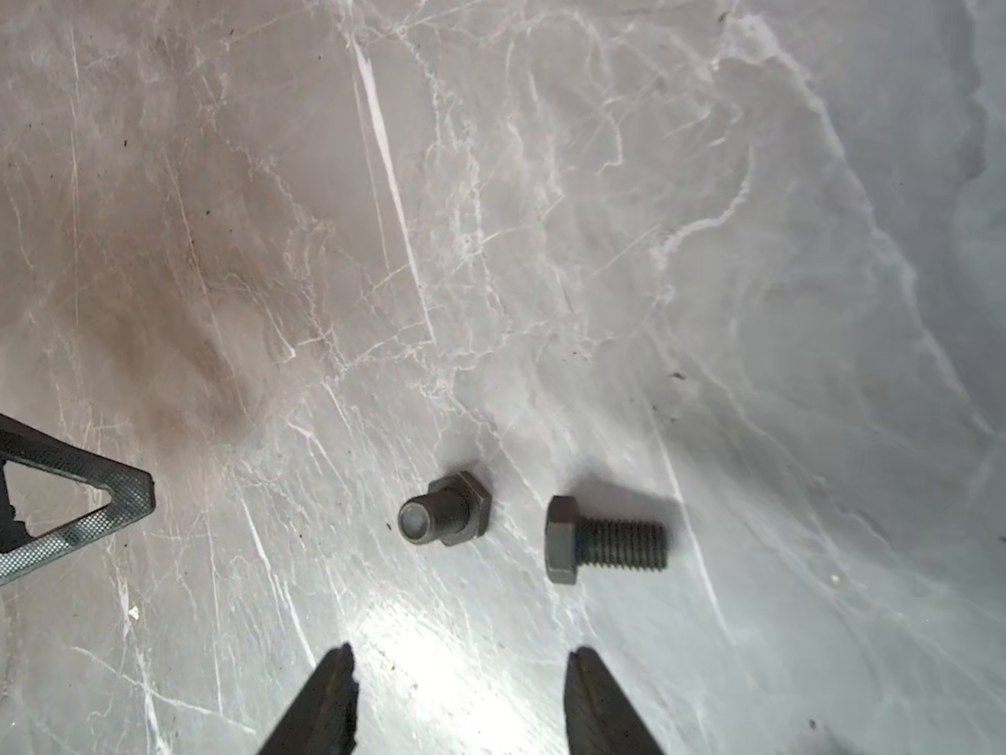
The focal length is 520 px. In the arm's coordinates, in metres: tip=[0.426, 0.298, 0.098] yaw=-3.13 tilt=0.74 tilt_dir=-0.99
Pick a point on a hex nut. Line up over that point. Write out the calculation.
Hex nut: at (463, 482)
Spot straight below the gripper: (565, 579)
Error right in the image ≈ -0.033 m
Error up in the image ≈ 0.029 m
Image right, in the arm's axes = (cos(yaw), sin(yaw)) = (cos(-3.13), sin(-3.13)) = (-1.000, -0.012)
Image up, in the arm's axes = (-sin(yaw), cos(yaw)) = (0.012, -1.000)
Move = error right × image right + error up × image up = -0.033 × (-1.000, -0.012) + 0.029 × (0.012, -1.000) = (0.033, -0.029) m
Target = tip + move = (0.426, 0.298) + (0.033, -0.029) = (0.459, 0.269) m
Distance to move = √(0.033² + (-0.029)²) = 0.044 m
Lined up already (within 0.02 m)? 0.044 ≥ 0.02, so no
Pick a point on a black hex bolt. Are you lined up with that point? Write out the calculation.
Black hex bolt: at (616, 542)
Spot straight below the gripper: (565, 579)
Error right in the image ≈ 0.019 m
Error up in the image ≈ 0.015 m
Image right, in the arm's axes = (cos(yaw), sin(yaw)) = (cos(-3.13), sin(-3.13)) = (-1.000, -0.012)
Image up, in the arm's axes = (-sin(yaw), cos(yaw)) = (0.012, -1.000)
Move = error right × image right + error up × image up = 0.019 × (-1.000, -0.012) + 0.015 × (0.012, -1.000) = (-0.019, -0.015) m
Target = tip + move = (0.426, 0.298) + (-0.019, -0.015) = (0.407, 0.283) m
Distance to move = √((-0.019)² + (-0.015)²) = 0.024 m
Lined up (within 0.02 m)? 0.024 ≥ 0.02, so no
